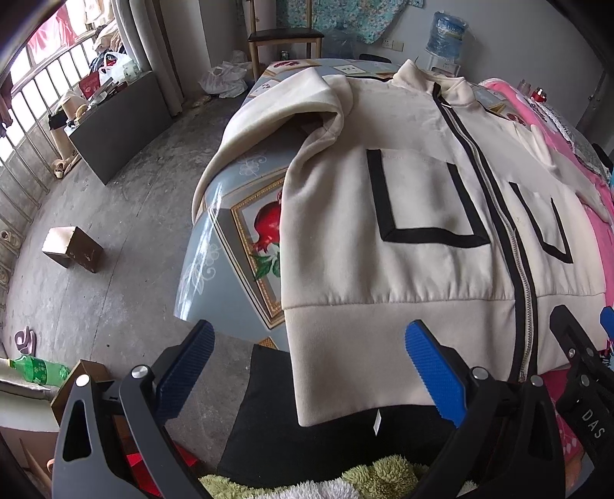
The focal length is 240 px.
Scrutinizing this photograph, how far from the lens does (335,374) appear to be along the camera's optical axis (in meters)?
0.151

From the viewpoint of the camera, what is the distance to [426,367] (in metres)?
0.084

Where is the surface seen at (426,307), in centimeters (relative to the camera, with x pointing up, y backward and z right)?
(-3.7, -16.1, 9.1)

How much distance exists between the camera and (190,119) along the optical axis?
1092 millimetres

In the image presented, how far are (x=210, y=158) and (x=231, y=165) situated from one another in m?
0.840

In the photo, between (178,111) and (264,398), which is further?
(178,111)

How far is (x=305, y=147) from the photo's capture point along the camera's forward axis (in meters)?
0.221

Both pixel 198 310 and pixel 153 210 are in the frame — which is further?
pixel 153 210

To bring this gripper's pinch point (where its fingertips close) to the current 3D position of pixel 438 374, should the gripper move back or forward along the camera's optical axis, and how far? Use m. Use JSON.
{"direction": "back", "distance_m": 0.057}

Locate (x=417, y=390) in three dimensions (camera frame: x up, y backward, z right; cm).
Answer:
(-10.4, -14.9, 8.7)

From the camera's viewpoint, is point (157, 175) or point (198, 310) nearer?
point (198, 310)

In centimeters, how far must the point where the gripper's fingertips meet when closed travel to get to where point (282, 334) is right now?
4.8

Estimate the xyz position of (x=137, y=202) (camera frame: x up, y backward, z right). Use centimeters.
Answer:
(25.1, -83.1, -75.5)

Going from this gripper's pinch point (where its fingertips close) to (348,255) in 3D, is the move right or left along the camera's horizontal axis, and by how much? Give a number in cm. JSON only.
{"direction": "right", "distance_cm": 3.2}

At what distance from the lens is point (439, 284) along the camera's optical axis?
0.164 m

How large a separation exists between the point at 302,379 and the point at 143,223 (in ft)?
3.078

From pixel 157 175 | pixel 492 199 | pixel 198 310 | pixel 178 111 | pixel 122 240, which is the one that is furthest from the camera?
pixel 178 111

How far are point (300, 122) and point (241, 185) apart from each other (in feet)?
0.391

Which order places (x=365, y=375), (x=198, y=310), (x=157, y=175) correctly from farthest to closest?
1. (x=157, y=175)
2. (x=198, y=310)
3. (x=365, y=375)

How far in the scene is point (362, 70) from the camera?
0.389 metres

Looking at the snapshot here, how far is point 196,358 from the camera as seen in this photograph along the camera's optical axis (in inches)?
3.42

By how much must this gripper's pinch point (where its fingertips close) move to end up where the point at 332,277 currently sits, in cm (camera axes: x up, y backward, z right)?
(2.1, -4.0, 1.9)

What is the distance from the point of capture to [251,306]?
17.6 cm

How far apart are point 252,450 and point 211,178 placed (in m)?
0.302

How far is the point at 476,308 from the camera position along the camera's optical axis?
155 millimetres

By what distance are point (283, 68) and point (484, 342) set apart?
1.873ft

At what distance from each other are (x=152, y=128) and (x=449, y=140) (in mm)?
1419
